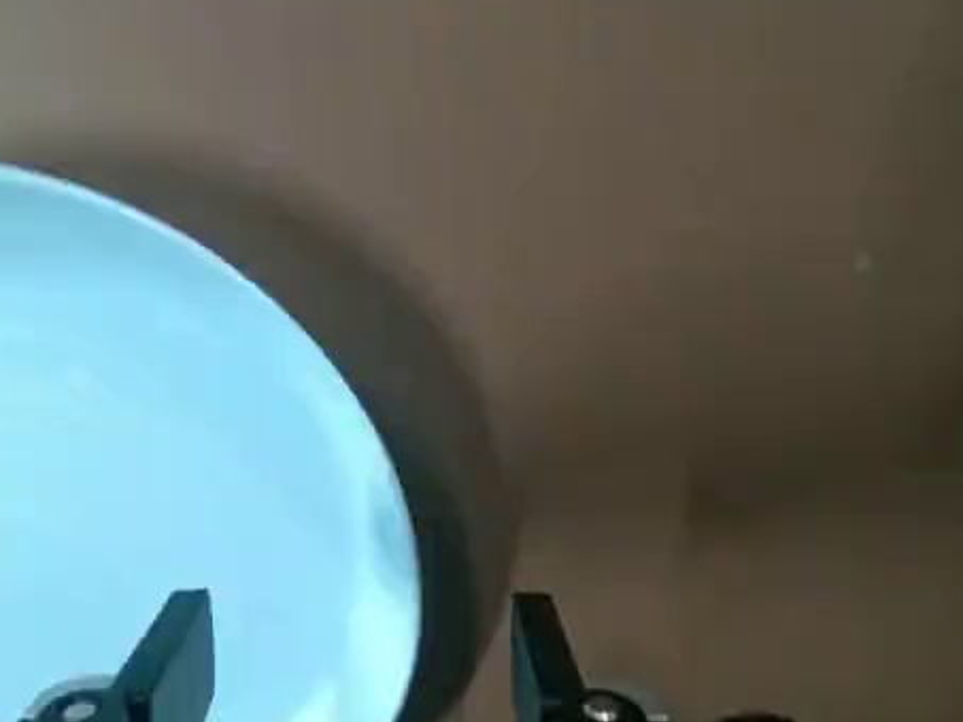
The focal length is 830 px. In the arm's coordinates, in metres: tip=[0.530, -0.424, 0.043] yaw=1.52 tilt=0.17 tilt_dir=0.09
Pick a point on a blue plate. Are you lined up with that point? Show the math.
Blue plate: at (22, 417)
Spot straight below the gripper: (369, 537)
Offset right in the picture: about -0.075 m
Offset up in the picture: about 0.030 m
Picture right, in the arm's axes = (cos(yaw), sin(yaw)) = (cos(1.52), sin(1.52)) = (0.051, 0.999)
Picture up, in the arm's axes = (-sin(yaw), cos(yaw)) = (-0.999, 0.051)
Move = offset right * picture right + offset up * picture up = -0.075 * (0.051, 0.999) + 0.030 * (-0.999, 0.051) = (-0.034, -0.073) m
New position = tip + move = (0.530, -0.424) + (-0.034, -0.073) = (0.496, -0.497) m
Length of the move = sqrt((-0.034)^2 + (-0.073)^2) = 0.081 m
Lined up (within 0.02 m)? 0.081 >= 0.02, so no
